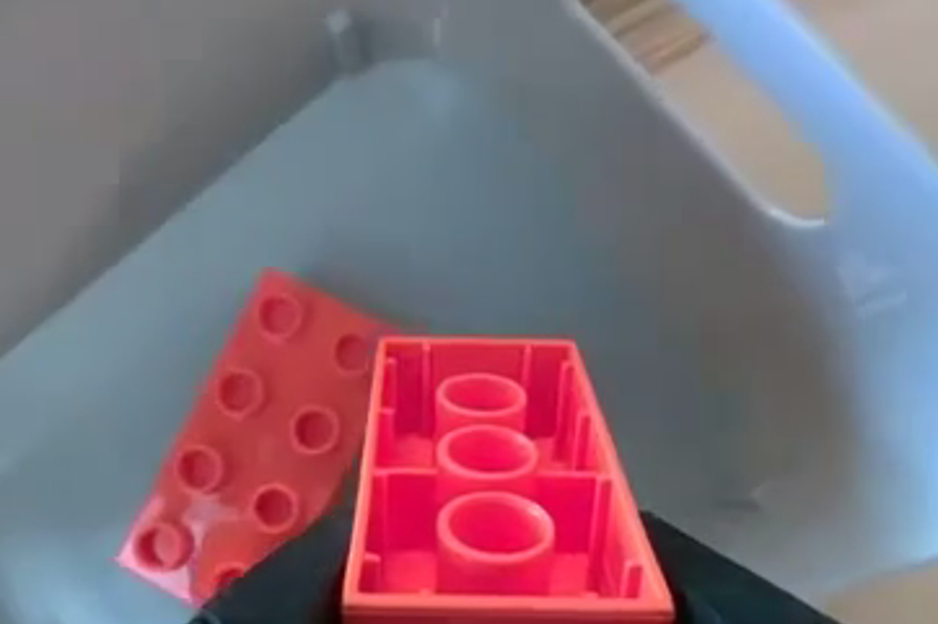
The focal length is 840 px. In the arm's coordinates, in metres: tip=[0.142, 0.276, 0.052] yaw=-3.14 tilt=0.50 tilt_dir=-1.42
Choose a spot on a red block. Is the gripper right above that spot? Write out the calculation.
Red block: pixel (501, 545)
Where the gripper would land: (493, 555)
Gap right in the image ≈ 0.001 m
Gap up in the image ≈ 0.002 m
Image right, in the arm's axes = (cos(yaw), sin(yaw)) = (cos(-3.14), sin(-3.14)) = (-1.000, -0.002)
Image up, in the arm's axes = (-sin(yaw), cos(yaw)) = (0.002, -1.000)
Move = gap right × image right + gap up × image up = 0.001 × (-1.000, -0.002) + 0.002 × (0.002, -1.000) = (-0.001, -0.002) m
Goal = tip + move = (0.142, 0.276) + (-0.001, -0.002) = (0.141, 0.274) m
Distance to move = √((-0.001)² + (-0.002)²) = 0.002 m
Lined up (within 0.02 m)? 0.002 < 0.02, so yes
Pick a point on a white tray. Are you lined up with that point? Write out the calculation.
White tray: pixel (877, 275)
Where the gripper would land: (493, 555)
Gap right in the image ≈ 0.054 m
Gap up in the image ≈ 0.038 m
Image right, in the arm's axes = (cos(yaw), sin(yaw)) = (cos(-3.14), sin(-3.14)) = (-1.000, -0.002)
Image up, in the arm's axes = (-sin(yaw), cos(yaw)) = (0.002, -1.000)
Move = gap right × image right + gap up × image up = 0.054 × (-1.000, -0.002) + 0.038 × (0.002, -1.000) = (-0.054, -0.038) m
Goal = tip + move = (0.142, 0.276) + (-0.054, -0.038) = (0.088, 0.238) m
Distance to move = √((-0.054)² + (-0.038)²) = 0.066 m
Lined up (within 0.02 m)? 0.066 ≥ 0.02, so no
